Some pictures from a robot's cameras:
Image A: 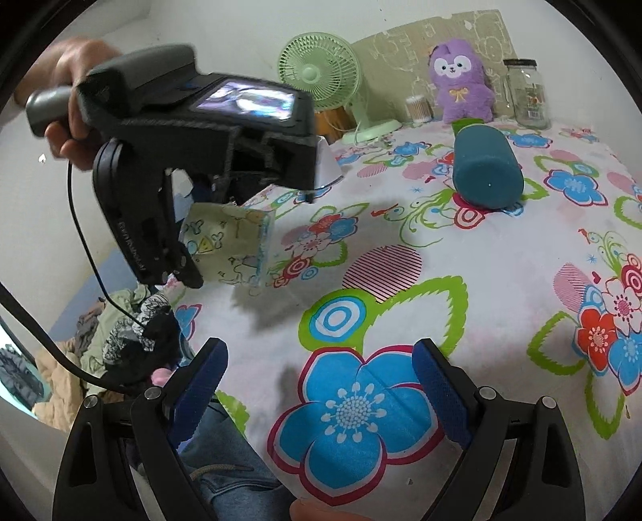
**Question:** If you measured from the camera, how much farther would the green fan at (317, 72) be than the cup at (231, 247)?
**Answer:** 247 mm

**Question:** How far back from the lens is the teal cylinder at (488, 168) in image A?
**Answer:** 146 mm

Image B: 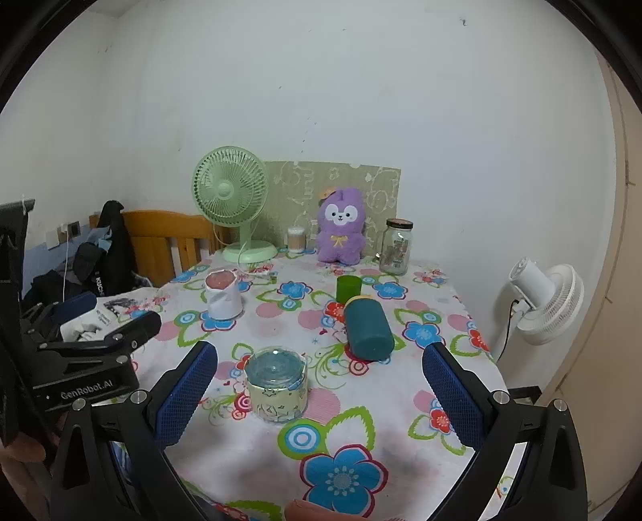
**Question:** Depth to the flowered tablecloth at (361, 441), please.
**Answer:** 219 mm

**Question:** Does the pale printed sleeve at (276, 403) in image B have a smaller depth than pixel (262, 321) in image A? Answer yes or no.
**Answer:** No

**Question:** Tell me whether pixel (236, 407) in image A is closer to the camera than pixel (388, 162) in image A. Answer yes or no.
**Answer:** Yes

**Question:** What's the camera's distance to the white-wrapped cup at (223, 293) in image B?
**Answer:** 397 mm

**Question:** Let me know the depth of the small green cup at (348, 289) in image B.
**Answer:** 478 mm

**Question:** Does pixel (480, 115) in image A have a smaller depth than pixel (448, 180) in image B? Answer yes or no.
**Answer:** Yes

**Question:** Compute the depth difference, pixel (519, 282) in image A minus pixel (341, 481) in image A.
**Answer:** 33 mm

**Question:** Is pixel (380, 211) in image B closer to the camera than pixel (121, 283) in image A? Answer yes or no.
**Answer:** Yes

